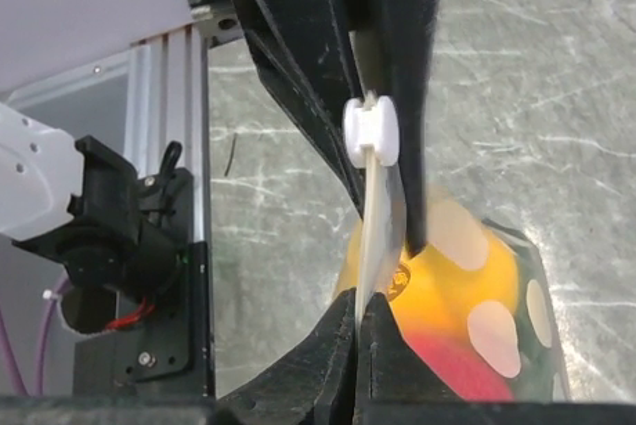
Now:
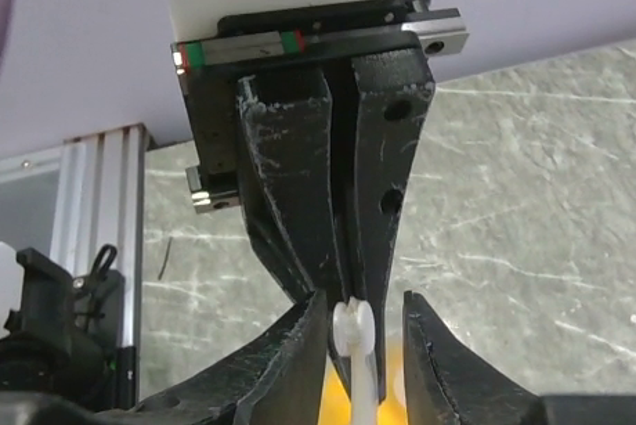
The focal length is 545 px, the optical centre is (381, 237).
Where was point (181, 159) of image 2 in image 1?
[243, 54]
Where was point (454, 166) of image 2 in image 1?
[534, 40]
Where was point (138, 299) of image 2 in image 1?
[207, 197]
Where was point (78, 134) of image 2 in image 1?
[142, 37]
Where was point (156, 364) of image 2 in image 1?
[227, 258]
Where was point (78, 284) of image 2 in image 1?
[149, 182]
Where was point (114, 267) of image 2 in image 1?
[182, 165]
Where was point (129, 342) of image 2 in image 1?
[200, 238]
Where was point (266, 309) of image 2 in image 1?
[331, 202]
